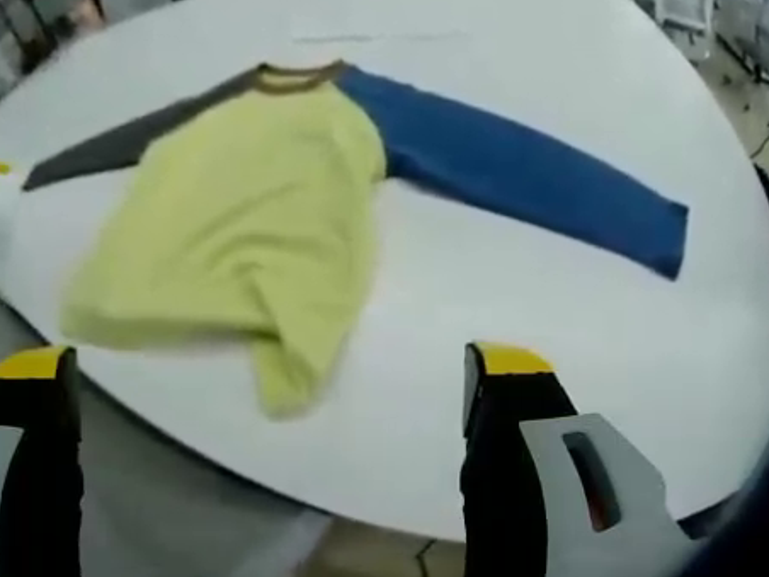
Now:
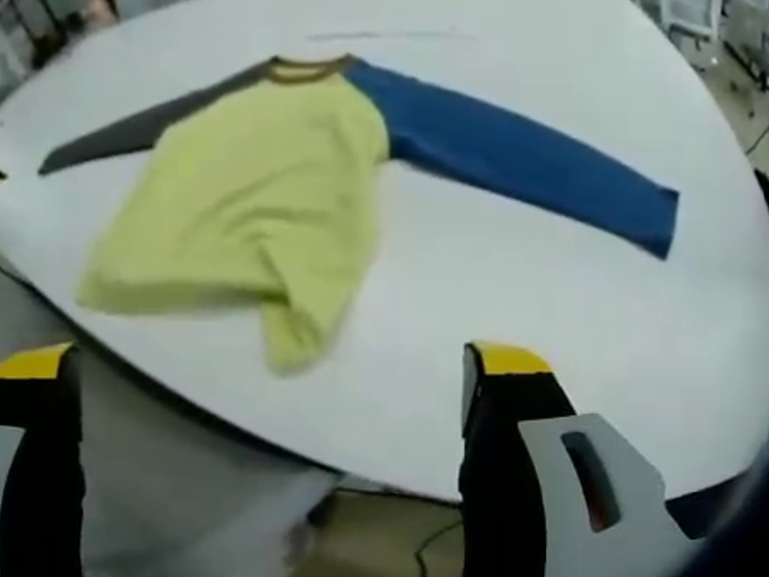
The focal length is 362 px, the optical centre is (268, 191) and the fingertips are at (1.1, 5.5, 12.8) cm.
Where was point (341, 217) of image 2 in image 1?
[335, 244]
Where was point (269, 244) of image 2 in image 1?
[260, 275]
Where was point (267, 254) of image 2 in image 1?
[258, 287]
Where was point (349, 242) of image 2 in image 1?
[344, 274]
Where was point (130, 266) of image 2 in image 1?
[115, 296]
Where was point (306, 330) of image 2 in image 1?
[300, 371]
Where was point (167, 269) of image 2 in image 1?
[154, 301]
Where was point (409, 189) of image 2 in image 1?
[407, 211]
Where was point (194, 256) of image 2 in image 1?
[182, 287]
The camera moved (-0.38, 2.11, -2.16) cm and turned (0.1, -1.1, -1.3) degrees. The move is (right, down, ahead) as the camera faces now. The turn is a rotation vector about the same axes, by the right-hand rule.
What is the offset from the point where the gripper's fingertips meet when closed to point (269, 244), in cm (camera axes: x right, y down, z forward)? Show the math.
Same point in image 1: (260, 275)
Lens distortion: small
Without the rotation = (260, 275) rotated by (-0.1, 1.1, 1.3) degrees = (265, 276)
Shift in y = 276 - 244 = 32 px
Pixels from centre = 276 - 191 = 85 px
Depth = (focal length × move down - pixels from centre × move ahead) / shift = (362 × 2.11 - 85 × (-2.16)) / 32 = (763.82 - (-183.6)) / 32 = 947.42 / 32 = 29.6 cm
Right of the camera = (x - centre x) × depth / focal length = (269 - 268) × 29.6 / 362 = 0.1 cm
Down from the camera = (y - centre y) × depth / focal length = (244 - 191) × 29.6 / 362 = 4.3 cm
Offset = (right, down, depth) - fingertips = (0.1, 4.3, 29.6) - (1.1, 5.5, 12.8) = (-1.0, -1.2, 16.8) cm
Would closing now pinch that exact spot? no
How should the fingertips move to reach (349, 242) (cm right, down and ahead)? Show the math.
Same point in image 1: (344, 274)
Lens distortion: small
Without the rotation = (344, 274) rotated by (-0.1, 1.1, 1.3) degrees = (349, 277)
Shift in y = 277 - 242 = 35 px
Pixels from centre = 277 - 191 = 86 px
Depth = (focal length × move down - pixels from centre × move ahead) / shift = (362 × 2.11 - 86 × (-2.16)) / 35 = (763.82 - (-185.76)) / 35 = 949.58 / 35 = 27.1 cm
Right of the camera ≈ 6.2 cm
Down from the camera ≈ 3.9 cm
Offset = (right, down, depth) - fingertips = (6.2, 3.9, 27.1) - (1.1, 5.5, 12.8) = (5.1, -1.6, 14.3) cm
Would closing now pinch that exact spot? no
